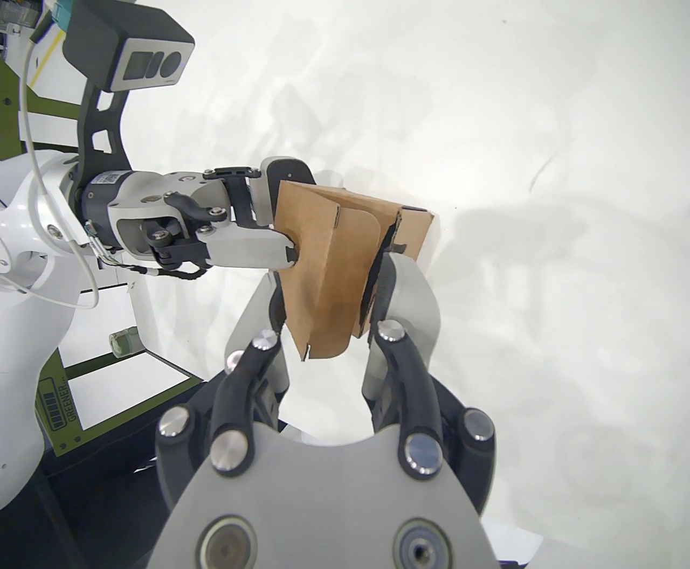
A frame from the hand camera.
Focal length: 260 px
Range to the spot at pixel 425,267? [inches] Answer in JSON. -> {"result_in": 8}
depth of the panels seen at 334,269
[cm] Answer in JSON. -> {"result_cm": 13}
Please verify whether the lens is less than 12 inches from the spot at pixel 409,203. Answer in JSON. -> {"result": true}
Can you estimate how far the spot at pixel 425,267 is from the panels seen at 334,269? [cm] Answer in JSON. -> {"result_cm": 11}
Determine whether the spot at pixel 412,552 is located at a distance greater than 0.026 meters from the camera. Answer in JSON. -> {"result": true}
